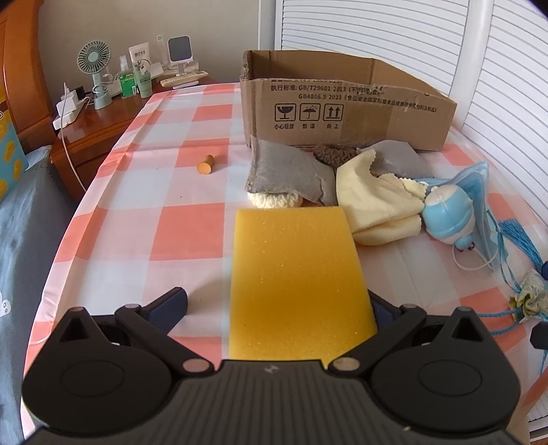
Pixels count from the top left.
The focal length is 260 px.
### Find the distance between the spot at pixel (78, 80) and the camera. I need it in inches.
22.4

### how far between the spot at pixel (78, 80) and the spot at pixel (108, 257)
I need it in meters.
0.847

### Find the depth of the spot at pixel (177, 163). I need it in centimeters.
24.3

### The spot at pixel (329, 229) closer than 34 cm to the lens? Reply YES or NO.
YES.

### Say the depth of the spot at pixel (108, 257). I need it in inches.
6.5

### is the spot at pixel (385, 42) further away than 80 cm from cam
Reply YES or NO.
NO.

